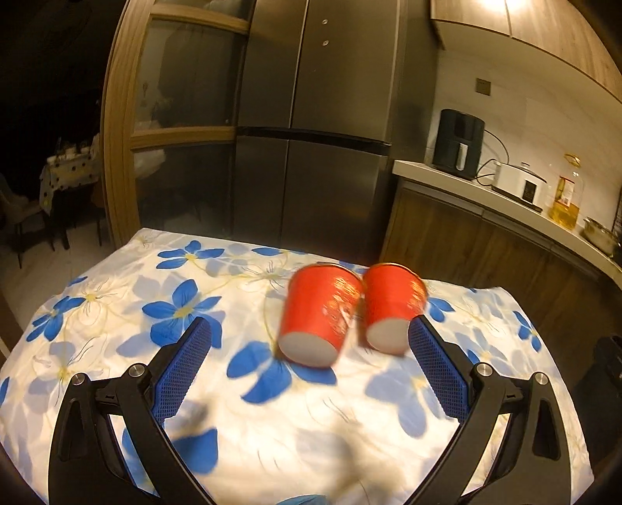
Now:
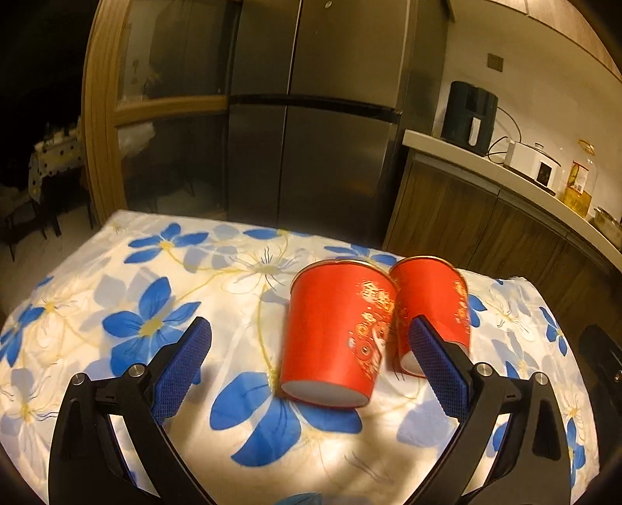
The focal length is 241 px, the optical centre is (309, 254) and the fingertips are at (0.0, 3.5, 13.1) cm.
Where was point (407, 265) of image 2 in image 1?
[375, 270]
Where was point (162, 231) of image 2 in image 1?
[185, 246]
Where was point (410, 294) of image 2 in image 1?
[375, 291]
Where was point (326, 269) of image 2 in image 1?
[309, 270]
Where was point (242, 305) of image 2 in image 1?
[252, 299]
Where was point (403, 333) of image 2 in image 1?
[368, 317]
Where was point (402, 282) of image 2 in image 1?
[369, 283]
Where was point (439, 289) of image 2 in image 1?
[398, 287]
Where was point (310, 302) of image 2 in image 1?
[299, 290]
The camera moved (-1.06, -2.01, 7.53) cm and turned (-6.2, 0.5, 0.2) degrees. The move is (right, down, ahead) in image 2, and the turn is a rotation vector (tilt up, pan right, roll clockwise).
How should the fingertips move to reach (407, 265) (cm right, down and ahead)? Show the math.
Same point in image 1: (375, 270)
Lens distortion: too large to triangulate
Depth ~ 18.8 cm
Right of the camera ~ 8.2 cm
Down from the camera ~ 0.9 cm
From the fingertips = (right, down, depth) - fingertips = (8.2, 0.9, 18.8) - (0.0, 3.5, 13.1) = (8.2, -2.6, 5.7) cm
Between the fingers? no
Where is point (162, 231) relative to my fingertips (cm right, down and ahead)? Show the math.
Same point in image 1: (185, 246)
Lens distortion: too large to triangulate
Depth ~ 27.1 cm
Right of the camera ~ -19.1 cm
Down from the camera ~ -3.0 cm
From the fingertips = (right, down, depth) - fingertips = (-19.1, -3.0, 27.1) - (0.0, 3.5, 13.1) = (-19.1, -6.5, 14.0) cm
Between the fingers? no
